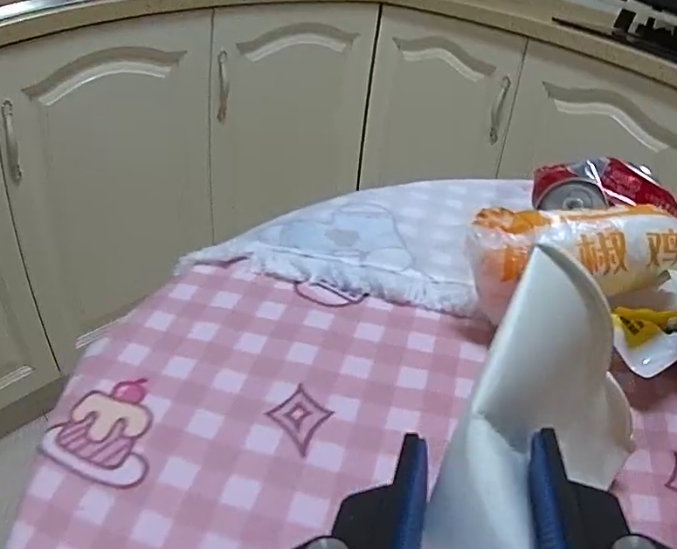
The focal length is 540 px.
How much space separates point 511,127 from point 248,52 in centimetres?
55.6

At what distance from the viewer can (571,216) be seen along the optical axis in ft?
0.74

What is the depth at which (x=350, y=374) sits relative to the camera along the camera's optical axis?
223 millimetres

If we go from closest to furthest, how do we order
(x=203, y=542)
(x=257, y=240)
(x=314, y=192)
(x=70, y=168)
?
(x=203, y=542) < (x=257, y=240) < (x=70, y=168) < (x=314, y=192)

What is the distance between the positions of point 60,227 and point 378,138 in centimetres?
77.8

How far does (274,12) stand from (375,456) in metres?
1.03

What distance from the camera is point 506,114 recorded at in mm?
1011

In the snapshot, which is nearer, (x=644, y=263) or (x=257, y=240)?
(x=644, y=263)

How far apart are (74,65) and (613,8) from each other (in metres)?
1.31

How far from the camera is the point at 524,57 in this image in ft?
3.07

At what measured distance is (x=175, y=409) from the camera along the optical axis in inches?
7.98

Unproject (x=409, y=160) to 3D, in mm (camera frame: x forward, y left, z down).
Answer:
(1258, -162, -273)

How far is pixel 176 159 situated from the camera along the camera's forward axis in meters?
1.03

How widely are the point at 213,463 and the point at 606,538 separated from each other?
5.64 inches

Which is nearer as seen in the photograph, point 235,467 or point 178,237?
point 235,467

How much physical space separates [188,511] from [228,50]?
992 mm

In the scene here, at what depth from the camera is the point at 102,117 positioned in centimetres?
88.3

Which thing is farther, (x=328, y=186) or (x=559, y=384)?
(x=328, y=186)

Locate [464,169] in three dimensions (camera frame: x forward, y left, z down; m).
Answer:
(1.141, -0.268, -0.232)

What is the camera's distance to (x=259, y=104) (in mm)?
1104

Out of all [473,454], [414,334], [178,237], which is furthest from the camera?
[178,237]

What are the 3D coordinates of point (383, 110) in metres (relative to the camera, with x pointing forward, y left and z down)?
(1.269, -0.098, -0.399)

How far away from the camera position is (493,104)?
1.03 metres
